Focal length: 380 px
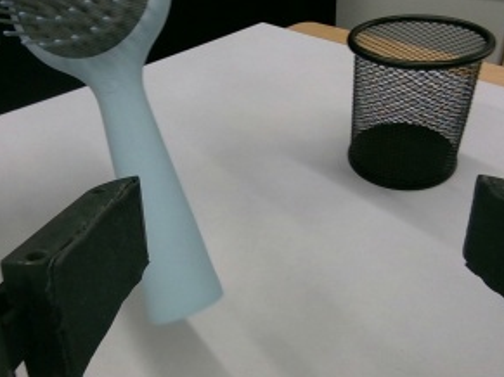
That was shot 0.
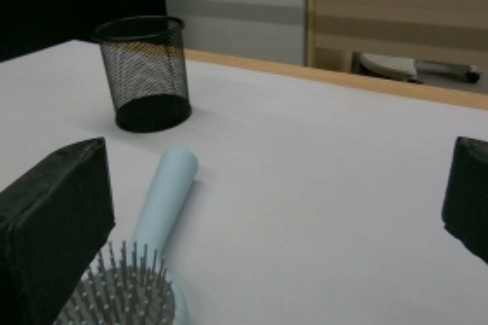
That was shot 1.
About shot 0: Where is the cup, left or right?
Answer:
Right
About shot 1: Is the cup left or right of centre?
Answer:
Left
